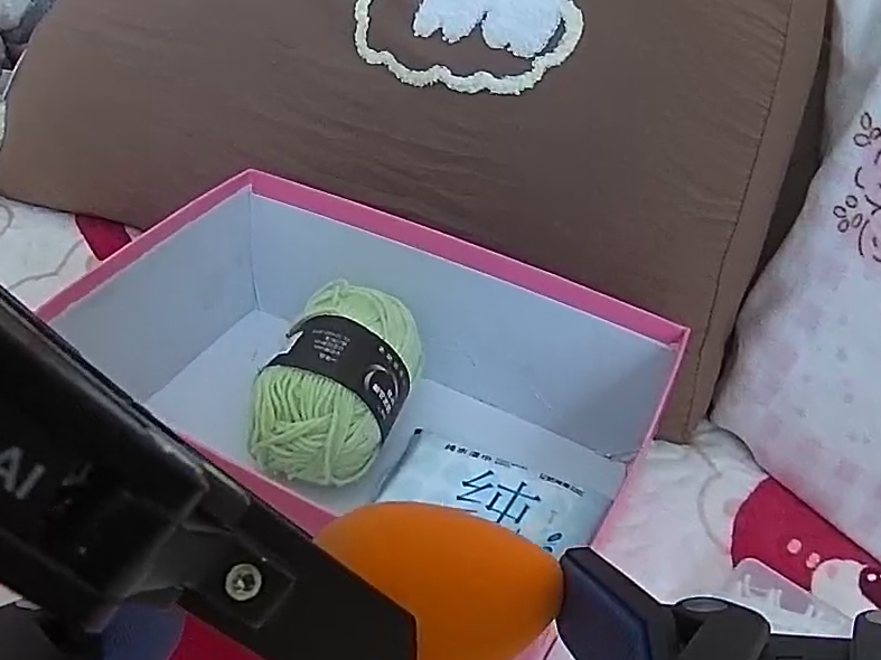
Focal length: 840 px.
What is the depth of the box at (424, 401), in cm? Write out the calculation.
Physical size ≈ 33.2 cm
Opposite edges: (87, 275), (627, 477)
Apparent size = √((627 − 87)² + (477 − 275)²) = 577 px
Distance from the camera = focal length × physical size / apparent size = 840 × 33.2 / 577 = 48.3 cm
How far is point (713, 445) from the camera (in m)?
0.506
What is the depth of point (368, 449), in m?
0.438
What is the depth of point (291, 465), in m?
0.435
